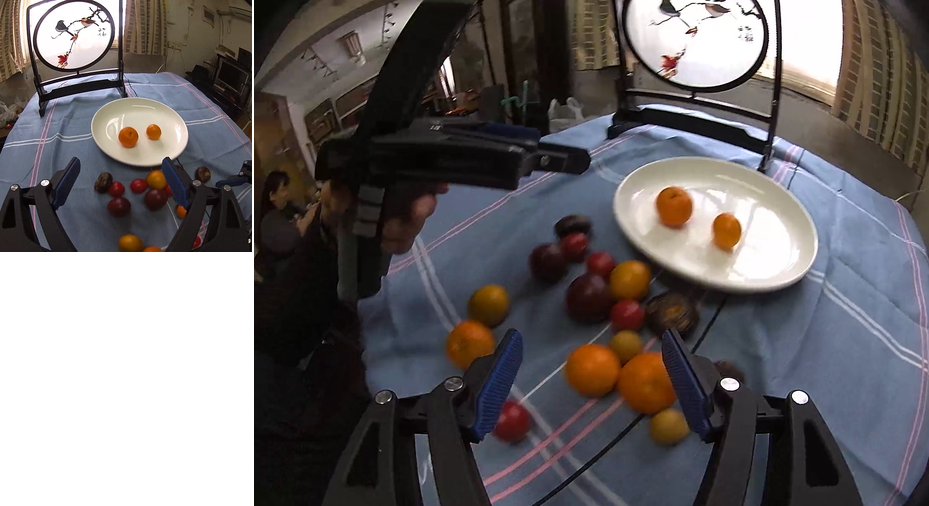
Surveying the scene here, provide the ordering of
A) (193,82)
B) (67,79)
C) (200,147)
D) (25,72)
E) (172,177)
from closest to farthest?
(172,177)
(200,147)
(67,79)
(25,72)
(193,82)

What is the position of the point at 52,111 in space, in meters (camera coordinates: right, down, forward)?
(-0.274, -0.055, 0.381)

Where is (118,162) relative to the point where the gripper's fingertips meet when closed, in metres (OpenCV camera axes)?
(-0.010, 0.044, 0.121)

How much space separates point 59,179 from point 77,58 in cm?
42.3

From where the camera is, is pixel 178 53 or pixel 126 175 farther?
pixel 178 53

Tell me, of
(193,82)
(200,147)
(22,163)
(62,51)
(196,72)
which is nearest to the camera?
(22,163)

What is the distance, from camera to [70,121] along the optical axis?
1.131 ft

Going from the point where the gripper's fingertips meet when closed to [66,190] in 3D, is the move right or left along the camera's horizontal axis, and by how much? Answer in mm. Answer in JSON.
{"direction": "left", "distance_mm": 40}

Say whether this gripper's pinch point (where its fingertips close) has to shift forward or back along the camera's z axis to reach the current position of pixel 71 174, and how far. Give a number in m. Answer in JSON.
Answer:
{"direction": "back", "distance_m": 0.042}

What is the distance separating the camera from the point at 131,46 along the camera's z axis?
0.845 m

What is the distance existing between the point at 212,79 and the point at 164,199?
1.697 meters

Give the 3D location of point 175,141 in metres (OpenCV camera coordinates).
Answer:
(0.129, 0.039, 0.290)

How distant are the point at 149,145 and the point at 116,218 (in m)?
0.183

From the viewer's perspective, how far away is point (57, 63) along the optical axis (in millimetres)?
334

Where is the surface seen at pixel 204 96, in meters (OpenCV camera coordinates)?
(0.409, -0.154, 0.507)

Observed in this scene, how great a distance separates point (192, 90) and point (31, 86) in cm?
138.5

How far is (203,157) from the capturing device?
0.242 metres

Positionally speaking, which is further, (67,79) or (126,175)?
(67,79)

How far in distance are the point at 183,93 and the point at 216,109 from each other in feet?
0.617

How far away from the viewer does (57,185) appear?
0.066 metres

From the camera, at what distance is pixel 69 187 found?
7.9 centimetres

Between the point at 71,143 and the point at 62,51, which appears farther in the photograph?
the point at 62,51

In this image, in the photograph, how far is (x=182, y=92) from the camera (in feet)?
1.763

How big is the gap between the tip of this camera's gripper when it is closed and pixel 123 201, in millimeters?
89

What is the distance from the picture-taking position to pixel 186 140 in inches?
10.21

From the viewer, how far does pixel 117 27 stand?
332 millimetres

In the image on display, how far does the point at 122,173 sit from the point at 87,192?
0.269 ft
